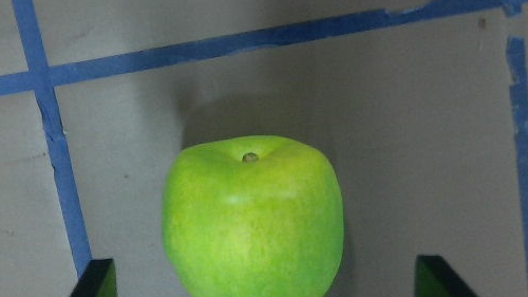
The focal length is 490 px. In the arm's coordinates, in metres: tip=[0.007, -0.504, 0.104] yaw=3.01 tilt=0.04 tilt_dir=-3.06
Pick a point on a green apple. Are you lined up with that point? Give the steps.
Green apple: pixel (253, 212)
Going straight down, the gripper lands at: (256, 239)
Error right in the image ≈ 0.000 m
Error up in the image ≈ 0.010 m
Image right, in the arm's axes = (cos(yaw), sin(yaw)) = (cos(3.01), sin(3.01)) = (-0.991, 0.131)
Image up, in the arm's axes = (-sin(yaw), cos(yaw)) = (-0.131, -0.991)
Move = error right · image right + error up · image up = 0.000 · (-0.991, 0.131) + 0.010 · (-0.131, -0.991) = (-0.001, -0.010) m
New position = tip + move = (0.007, -0.504) + (-0.001, -0.010) = (0.006, -0.514) m
Distance to move = √((-0.001)² + (-0.010)²) = 0.010 m
Lined up (within 0.02 m)? 0.010 < 0.02, so yes
